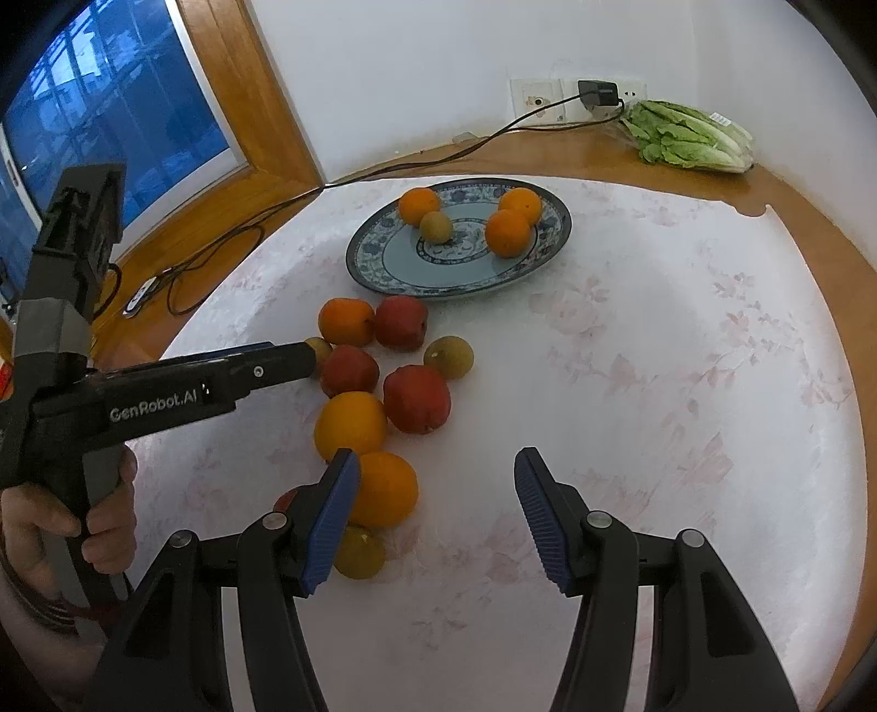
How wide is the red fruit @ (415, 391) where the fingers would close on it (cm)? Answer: 3.0 cm.
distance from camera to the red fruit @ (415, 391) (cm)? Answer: 15.1 cm.
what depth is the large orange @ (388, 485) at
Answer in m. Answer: 0.127 m.
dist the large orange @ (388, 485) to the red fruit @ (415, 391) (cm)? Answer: 4.4 cm.
